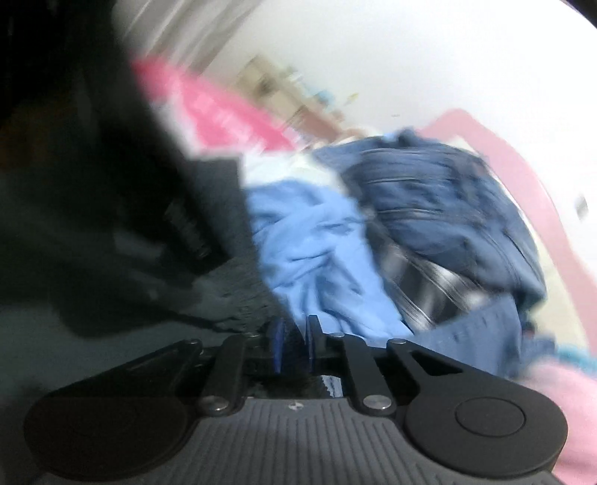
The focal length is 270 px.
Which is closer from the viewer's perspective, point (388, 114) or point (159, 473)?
point (159, 473)

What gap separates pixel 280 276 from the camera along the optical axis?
0.18 metres

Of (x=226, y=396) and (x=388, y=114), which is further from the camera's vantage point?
(x=388, y=114)

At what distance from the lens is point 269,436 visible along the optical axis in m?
0.05

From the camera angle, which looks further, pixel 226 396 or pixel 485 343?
pixel 485 343

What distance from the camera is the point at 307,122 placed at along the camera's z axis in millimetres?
917

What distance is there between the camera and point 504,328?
0.22m

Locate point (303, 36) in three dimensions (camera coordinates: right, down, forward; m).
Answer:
(0.029, -1.059, 1.039)

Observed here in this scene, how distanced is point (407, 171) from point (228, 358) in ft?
0.82

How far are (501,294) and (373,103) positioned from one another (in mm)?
1173

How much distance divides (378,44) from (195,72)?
0.88 metres

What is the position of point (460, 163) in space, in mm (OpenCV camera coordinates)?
(178, -101, 256)

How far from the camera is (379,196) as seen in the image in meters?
0.26

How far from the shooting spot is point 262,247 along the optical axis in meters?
0.18

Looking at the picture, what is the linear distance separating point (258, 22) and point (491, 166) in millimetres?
1181

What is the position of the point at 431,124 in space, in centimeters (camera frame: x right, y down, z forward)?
(54.1, -53.2, 94.0)

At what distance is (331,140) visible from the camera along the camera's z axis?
1.04 m

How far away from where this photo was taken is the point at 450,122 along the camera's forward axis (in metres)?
0.90

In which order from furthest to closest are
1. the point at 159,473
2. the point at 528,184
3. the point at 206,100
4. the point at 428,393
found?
the point at 528,184 > the point at 206,100 > the point at 428,393 > the point at 159,473

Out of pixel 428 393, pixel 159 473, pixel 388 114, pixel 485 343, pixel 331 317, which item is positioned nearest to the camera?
pixel 159 473

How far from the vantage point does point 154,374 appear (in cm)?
6.4

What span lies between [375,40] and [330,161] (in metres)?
1.21

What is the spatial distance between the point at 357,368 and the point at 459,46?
1409mm
